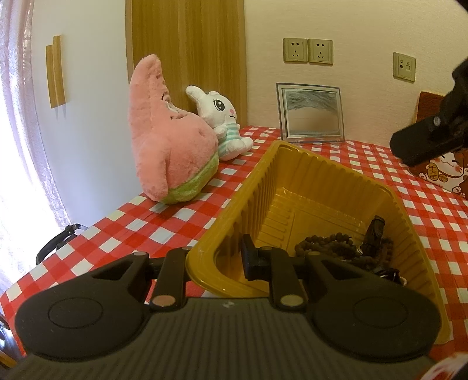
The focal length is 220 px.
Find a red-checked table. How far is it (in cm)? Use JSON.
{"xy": [117, 234], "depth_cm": 28.6}
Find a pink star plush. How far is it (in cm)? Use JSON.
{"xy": [170, 146], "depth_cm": 29.3}
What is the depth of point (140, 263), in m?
0.083
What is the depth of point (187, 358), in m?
0.037
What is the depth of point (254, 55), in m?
0.685
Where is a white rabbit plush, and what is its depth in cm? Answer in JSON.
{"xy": [222, 123], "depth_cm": 46.4}
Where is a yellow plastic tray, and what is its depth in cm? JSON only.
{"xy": [234, 205], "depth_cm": 15.9}
